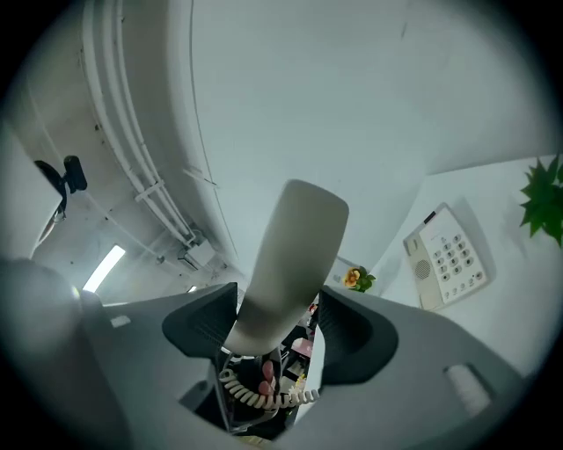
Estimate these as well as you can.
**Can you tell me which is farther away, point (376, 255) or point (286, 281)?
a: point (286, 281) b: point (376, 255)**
b

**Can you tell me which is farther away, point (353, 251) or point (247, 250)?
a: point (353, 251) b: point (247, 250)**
b

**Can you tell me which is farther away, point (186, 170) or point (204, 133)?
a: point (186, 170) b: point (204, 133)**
a

